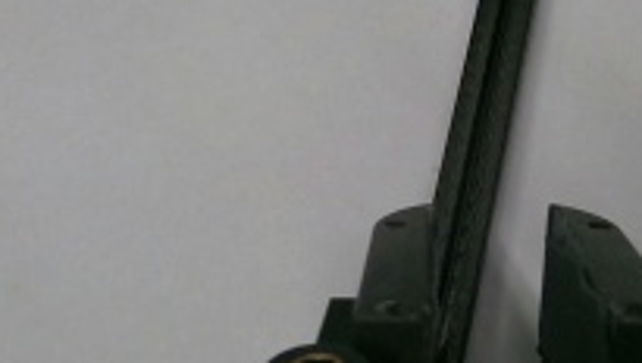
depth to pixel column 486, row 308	11.8 centimetres
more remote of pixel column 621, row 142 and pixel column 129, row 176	pixel column 129, row 176
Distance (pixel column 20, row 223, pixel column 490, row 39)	10.7 centimetres
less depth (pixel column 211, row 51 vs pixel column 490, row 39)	pixel column 490, row 39
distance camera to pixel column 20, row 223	15.5 centimetres
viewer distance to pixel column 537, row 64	13.9 centimetres
